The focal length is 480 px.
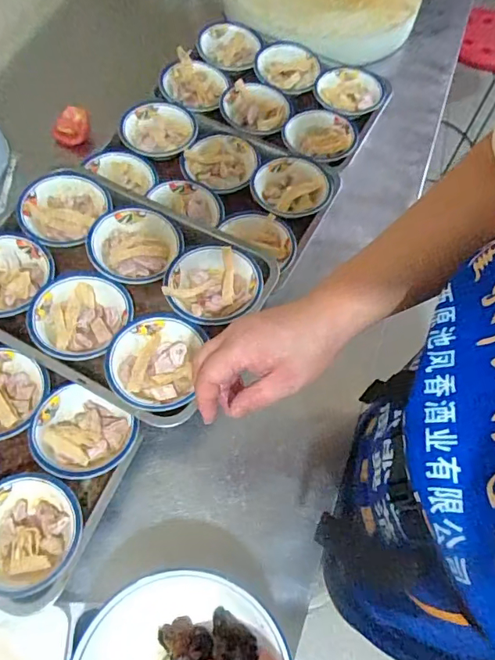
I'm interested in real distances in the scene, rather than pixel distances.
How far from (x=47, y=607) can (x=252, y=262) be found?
1.542 ft

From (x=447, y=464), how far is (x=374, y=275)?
18.1 cm

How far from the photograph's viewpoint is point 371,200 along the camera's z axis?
0.826 m

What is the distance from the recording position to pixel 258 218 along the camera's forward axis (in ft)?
2.443

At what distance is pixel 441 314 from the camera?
1.082ft

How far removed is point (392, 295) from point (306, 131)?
1.831 ft

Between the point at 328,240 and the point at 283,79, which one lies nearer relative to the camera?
the point at 328,240

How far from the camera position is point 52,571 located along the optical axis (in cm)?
48.9

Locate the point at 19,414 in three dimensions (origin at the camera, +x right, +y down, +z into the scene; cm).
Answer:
(-28.8, 10.7, 59.4)

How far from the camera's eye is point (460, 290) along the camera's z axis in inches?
12.76

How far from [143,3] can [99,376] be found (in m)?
0.962

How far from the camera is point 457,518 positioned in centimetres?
25.2

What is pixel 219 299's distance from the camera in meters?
0.656

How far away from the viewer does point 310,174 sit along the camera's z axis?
807 millimetres

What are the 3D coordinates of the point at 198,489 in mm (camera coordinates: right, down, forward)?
(-62, 201, 586)

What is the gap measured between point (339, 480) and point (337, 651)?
819 mm

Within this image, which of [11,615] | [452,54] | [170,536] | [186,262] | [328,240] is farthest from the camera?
[452,54]

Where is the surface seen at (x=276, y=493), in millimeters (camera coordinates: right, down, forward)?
(36, 206, 590)

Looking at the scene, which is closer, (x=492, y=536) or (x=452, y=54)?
(x=492, y=536)

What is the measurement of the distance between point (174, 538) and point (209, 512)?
5.1 centimetres

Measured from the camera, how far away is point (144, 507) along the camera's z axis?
1.859 ft

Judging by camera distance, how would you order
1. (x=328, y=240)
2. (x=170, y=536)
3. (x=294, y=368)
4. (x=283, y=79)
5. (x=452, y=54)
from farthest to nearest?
(x=452, y=54) > (x=283, y=79) > (x=328, y=240) > (x=170, y=536) > (x=294, y=368)

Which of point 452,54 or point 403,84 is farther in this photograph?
point 452,54
